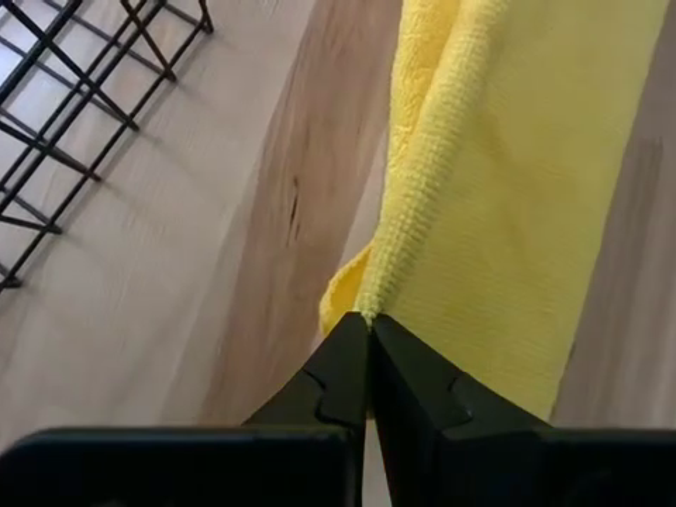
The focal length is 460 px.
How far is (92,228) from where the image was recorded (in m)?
0.176

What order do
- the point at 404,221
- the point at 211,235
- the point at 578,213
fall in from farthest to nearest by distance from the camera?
1. the point at 211,235
2. the point at 578,213
3. the point at 404,221

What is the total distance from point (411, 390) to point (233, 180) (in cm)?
12.9

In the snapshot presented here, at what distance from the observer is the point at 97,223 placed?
0.177 meters

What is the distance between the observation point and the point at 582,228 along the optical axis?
6.01 inches

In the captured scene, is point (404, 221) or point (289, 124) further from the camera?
point (289, 124)

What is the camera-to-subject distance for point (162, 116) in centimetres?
18.3

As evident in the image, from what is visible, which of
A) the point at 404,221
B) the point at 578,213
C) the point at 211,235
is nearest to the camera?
the point at 404,221

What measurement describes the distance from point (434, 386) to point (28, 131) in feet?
0.640

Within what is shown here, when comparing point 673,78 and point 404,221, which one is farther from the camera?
point 673,78

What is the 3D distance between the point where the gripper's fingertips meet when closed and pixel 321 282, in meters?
0.060

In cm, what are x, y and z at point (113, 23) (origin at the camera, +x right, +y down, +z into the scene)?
(-9.6, -9.8, 19.2)

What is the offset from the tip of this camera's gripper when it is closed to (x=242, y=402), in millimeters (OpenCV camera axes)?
(-43, 33, 51)

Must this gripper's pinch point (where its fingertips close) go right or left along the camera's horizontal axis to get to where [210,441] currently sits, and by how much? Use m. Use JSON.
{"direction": "left", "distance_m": 0.018}

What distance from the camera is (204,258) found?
0.562 ft

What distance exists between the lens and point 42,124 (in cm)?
18.6

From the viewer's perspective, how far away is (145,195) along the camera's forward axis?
0.582ft

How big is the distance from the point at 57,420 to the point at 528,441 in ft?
0.586

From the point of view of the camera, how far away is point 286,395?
0.065 m

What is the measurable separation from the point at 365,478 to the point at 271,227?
9.5 cm

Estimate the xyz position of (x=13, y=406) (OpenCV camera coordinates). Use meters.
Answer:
(-0.121, 0.057, 0.166)

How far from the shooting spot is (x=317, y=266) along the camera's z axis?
168mm

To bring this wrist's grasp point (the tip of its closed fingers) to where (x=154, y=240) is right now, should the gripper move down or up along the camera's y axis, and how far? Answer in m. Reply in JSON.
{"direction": "up", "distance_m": 0.025}

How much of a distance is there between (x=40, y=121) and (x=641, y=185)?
237mm

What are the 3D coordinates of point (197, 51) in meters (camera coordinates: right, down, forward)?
(-0.058, -0.083, 0.187)

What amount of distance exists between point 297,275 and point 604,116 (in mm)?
122
